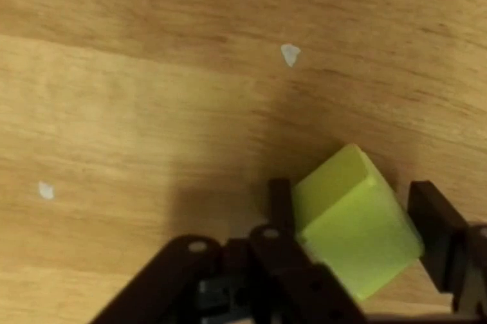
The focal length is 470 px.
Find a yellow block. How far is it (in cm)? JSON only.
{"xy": [361, 234], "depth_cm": 14.3}
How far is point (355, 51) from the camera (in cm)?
15.6
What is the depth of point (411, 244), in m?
0.14
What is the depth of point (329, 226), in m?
0.14
